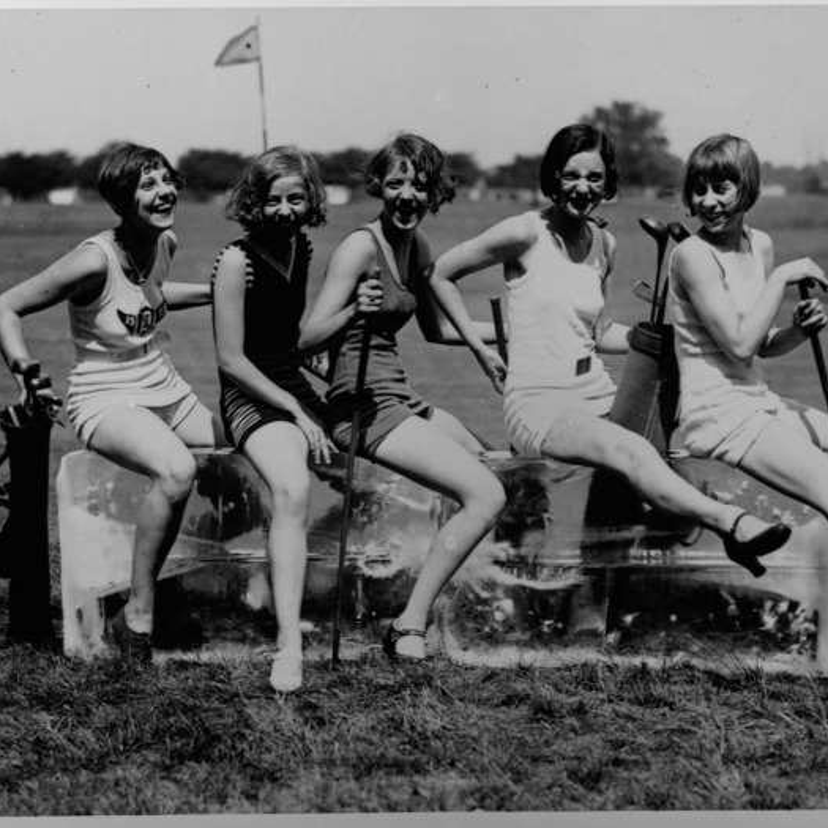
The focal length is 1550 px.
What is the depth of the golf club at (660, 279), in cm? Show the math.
Edge pixels: (650, 217), (661, 324)
Physical size ≈ 37.1 cm
Size in the image = √((661 - 650)² + (324 - 217)²) = 108 px
Distance from the camera = focal length × physical size / size in the image = 1550 × 37.1 / 108 = 532.5 cm
